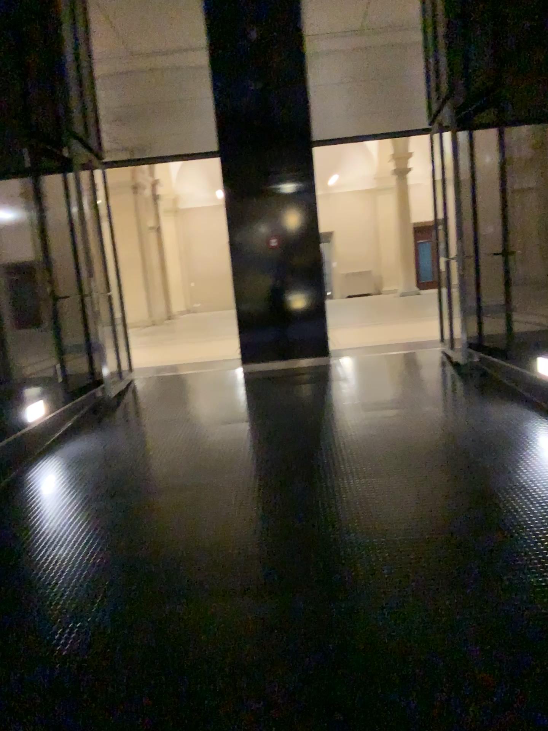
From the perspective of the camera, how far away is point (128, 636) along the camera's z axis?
2357 mm

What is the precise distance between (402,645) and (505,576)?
0.65 metres

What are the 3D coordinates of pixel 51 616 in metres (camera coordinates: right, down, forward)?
(-0.92, 1.07, 2.51)

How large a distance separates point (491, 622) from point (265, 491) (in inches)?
64.0

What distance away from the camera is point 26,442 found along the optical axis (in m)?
4.45

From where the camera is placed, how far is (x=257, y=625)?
2336mm

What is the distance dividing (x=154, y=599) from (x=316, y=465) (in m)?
1.56

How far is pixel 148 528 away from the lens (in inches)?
128

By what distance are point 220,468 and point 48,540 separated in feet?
3.89

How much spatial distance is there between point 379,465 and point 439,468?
1.18 ft

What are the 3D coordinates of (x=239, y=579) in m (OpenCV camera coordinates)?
(-0.15, 0.98, 2.68)

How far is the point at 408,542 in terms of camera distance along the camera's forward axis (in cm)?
286

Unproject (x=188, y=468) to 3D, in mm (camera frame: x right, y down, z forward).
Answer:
(-563, 739, 4051)

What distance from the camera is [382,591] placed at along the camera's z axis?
2.50 meters

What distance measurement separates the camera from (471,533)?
9.51ft

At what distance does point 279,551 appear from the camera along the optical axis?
2.89 meters

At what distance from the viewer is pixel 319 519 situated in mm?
3172
